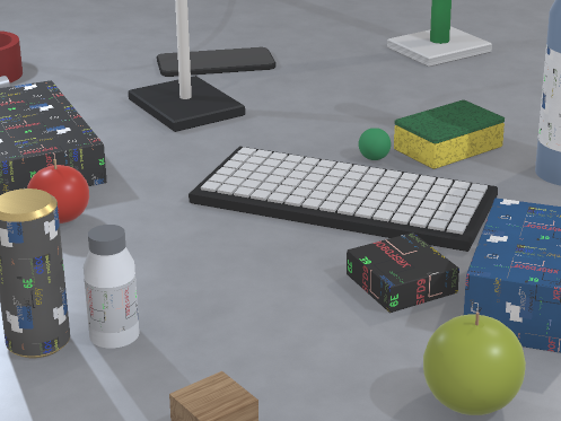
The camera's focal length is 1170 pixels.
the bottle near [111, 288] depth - 97 centimeters
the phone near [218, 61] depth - 160 centimeters
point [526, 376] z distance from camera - 95 centimeters
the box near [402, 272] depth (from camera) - 105 centimeters
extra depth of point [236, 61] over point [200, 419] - 77 centimeters
